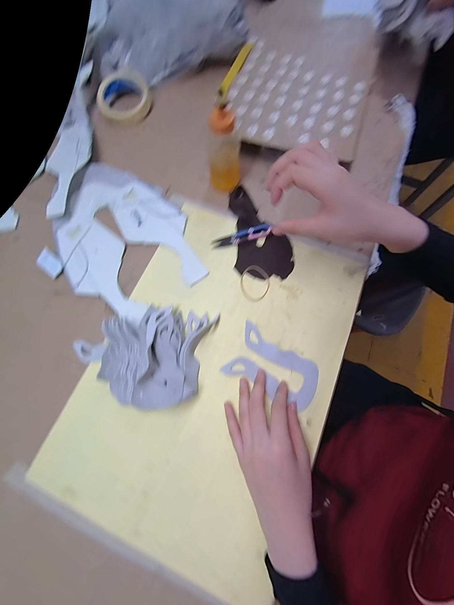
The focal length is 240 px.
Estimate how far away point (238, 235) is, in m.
0.379
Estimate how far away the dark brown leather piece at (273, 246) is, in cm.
37.9
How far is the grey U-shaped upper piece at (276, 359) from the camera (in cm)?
32.2
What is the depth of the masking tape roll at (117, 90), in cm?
48.2
